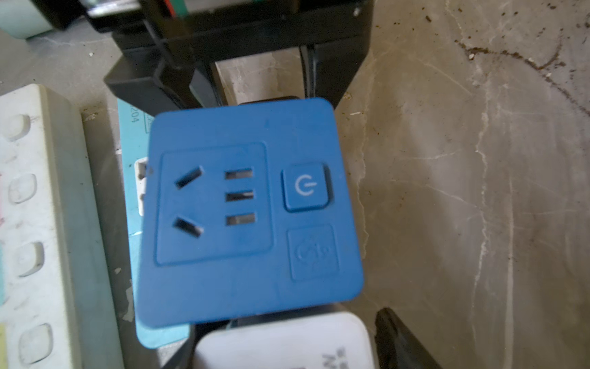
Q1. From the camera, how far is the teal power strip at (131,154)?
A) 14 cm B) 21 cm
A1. A

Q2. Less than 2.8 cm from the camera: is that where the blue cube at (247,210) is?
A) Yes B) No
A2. B

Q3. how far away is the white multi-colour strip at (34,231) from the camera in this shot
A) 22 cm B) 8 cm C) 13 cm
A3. C

